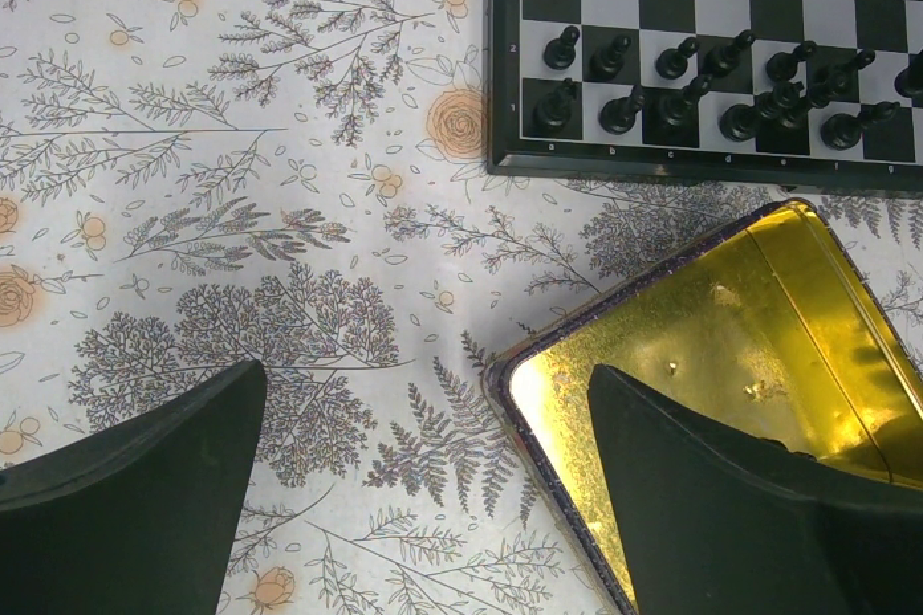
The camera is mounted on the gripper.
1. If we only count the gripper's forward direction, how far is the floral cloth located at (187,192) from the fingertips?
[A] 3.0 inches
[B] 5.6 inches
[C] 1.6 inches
B
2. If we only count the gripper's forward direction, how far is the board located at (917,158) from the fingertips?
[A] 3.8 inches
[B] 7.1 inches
B
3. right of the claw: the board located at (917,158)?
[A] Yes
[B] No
A
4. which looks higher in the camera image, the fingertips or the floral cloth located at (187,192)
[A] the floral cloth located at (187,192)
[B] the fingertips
A
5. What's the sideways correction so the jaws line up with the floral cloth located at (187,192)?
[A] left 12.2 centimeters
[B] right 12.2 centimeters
A
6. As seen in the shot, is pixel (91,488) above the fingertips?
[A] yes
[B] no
B
